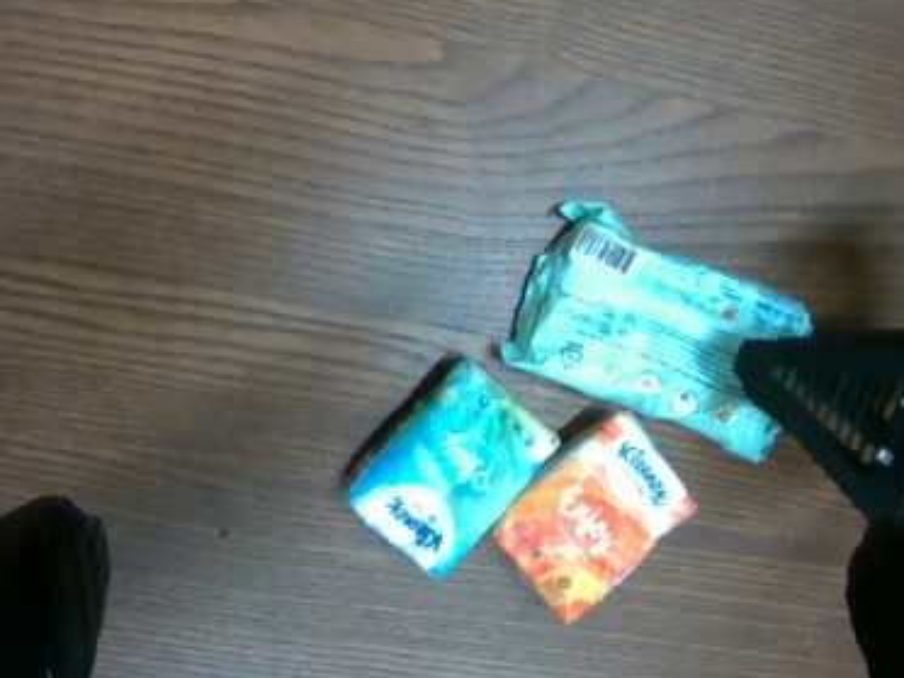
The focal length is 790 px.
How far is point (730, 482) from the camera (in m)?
0.360
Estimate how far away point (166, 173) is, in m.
0.321
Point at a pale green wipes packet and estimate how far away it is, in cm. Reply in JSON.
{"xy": [637, 321], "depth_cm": 32.9}
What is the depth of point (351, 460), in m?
0.330
